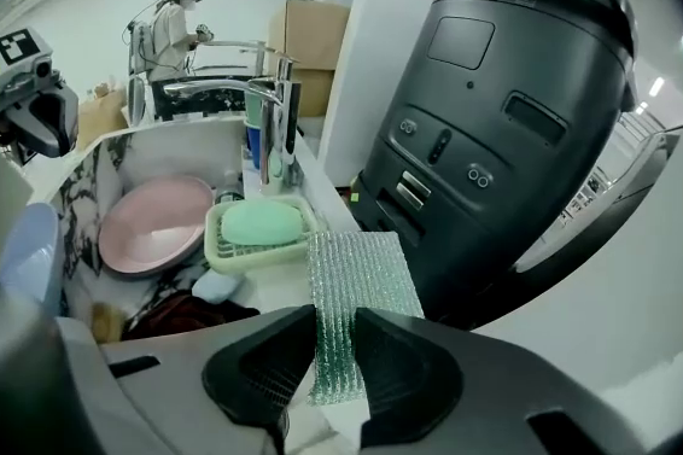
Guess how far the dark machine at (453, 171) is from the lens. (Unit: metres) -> 0.36 metres
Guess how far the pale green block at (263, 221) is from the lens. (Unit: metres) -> 0.19 metres
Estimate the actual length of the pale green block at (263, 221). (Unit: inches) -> 3 inches
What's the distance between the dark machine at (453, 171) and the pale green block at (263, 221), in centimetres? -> 40 centimetres
